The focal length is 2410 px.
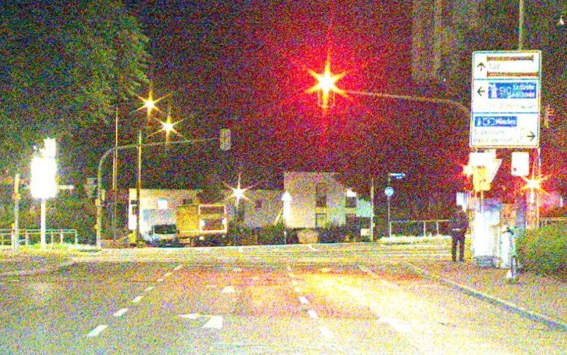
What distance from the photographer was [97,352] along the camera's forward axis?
25.0 metres

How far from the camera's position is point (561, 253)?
5961cm

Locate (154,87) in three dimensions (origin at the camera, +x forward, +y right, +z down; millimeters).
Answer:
(64021, -3419, -2362)

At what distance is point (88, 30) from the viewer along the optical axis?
60907 mm

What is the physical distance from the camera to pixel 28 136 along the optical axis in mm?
61295

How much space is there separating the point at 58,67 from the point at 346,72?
2099cm

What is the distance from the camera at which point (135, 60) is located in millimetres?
61335

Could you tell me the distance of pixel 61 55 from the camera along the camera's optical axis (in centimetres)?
6028

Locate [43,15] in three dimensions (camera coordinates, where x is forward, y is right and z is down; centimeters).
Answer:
(6078, -602, -406)

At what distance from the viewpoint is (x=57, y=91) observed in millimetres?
61092

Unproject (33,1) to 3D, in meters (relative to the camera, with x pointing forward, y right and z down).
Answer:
(61.39, -6.36, -4.44)

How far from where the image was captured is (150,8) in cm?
6379

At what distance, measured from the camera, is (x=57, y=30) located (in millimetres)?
60646
